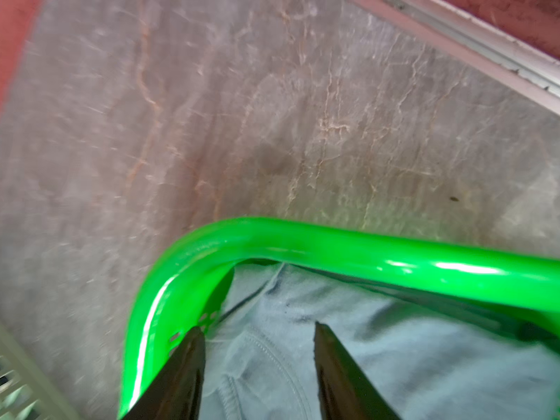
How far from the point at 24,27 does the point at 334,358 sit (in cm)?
40.2

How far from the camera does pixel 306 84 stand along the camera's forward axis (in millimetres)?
188

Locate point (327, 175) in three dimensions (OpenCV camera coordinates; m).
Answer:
(0.036, -0.025, 0.189)

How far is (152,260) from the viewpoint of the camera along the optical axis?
21.4 cm

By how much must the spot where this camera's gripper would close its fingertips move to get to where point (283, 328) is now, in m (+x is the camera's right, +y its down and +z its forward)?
(0.011, 0.039, 0.095)

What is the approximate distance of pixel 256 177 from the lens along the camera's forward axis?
197mm

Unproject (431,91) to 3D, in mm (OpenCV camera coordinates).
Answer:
(106, -79, 178)

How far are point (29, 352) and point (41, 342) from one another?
23mm

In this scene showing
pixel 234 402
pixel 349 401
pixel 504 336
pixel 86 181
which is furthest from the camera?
pixel 86 181

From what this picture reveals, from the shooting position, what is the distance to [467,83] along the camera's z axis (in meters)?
0.175

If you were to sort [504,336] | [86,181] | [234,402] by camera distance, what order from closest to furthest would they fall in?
1. [504,336]
2. [234,402]
3. [86,181]

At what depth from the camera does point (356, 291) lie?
0.599 feet

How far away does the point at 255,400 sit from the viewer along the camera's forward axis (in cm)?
19.6

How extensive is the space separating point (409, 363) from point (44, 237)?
14.09 inches

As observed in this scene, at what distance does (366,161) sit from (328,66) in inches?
2.92

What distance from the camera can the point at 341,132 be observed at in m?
0.187

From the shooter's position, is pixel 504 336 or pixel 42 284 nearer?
pixel 504 336

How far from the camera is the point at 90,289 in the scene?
22.6 cm

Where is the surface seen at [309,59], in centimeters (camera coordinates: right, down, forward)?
(2.2, -11.0, 18.7)

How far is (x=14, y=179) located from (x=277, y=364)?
33.4 cm

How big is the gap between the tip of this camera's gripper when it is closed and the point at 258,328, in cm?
10.6

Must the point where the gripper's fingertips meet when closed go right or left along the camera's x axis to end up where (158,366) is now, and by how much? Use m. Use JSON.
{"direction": "left", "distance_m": 0.071}

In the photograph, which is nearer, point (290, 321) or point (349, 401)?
point (349, 401)

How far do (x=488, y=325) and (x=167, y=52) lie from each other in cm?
31.4

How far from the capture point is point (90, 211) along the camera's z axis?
8.70 inches

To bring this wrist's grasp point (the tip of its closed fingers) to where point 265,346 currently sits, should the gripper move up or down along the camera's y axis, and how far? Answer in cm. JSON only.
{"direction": "down", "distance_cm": 5.5}

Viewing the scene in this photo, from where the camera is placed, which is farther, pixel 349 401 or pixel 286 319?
pixel 286 319
